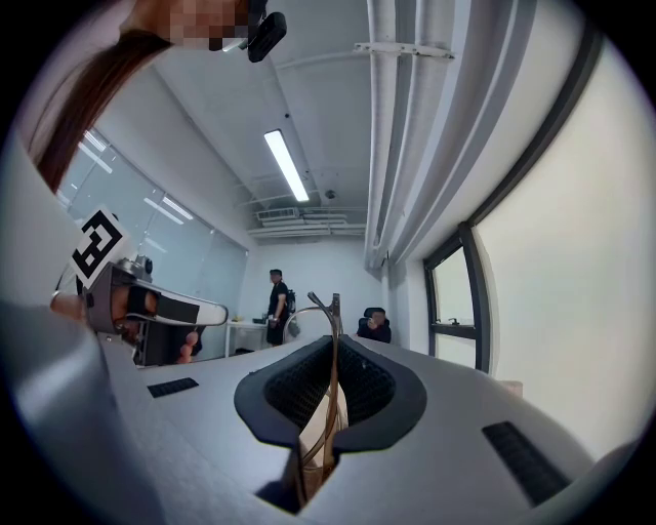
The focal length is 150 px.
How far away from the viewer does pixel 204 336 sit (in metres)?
2.000

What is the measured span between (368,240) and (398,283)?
944 millimetres

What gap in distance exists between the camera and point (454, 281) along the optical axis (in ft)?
4.255

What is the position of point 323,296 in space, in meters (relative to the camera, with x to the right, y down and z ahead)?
(-0.206, 0.730, 3.011)

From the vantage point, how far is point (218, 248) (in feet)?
8.422

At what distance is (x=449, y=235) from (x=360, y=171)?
1.733 metres

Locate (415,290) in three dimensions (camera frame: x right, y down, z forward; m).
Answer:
(1.029, 0.387, 1.803)

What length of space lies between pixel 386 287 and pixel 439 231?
1.418 meters

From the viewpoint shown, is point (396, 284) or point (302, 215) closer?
point (396, 284)

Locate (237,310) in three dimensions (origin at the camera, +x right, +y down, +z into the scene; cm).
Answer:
(-206.7, 107.6, 292.6)

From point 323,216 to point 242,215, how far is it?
1.845 metres

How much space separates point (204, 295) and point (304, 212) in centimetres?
248.1

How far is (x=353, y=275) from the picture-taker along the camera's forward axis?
307.9 centimetres

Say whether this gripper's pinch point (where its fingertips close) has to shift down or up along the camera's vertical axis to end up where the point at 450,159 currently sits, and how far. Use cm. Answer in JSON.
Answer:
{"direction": "up", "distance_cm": 72.4}

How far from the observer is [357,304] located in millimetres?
2875

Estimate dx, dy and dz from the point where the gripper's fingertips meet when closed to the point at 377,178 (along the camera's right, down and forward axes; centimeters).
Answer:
(32.4, -64.0, 92.0)

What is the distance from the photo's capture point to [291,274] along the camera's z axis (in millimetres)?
3259

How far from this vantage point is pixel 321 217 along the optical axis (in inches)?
122.95

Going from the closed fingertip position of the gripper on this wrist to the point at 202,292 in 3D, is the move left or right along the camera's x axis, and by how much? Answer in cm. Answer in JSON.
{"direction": "left", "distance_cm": 221.8}

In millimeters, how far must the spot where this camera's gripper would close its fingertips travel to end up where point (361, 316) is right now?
2904

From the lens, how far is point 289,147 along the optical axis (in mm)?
2074

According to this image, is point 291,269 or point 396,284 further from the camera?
point 291,269

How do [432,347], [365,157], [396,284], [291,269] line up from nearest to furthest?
1. [432,347]
2. [365,157]
3. [396,284]
4. [291,269]

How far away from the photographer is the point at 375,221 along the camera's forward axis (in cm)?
155.3

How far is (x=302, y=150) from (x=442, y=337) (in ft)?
10.506

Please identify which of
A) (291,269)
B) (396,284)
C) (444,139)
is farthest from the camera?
(291,269)

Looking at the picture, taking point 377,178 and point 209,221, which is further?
point 209,221
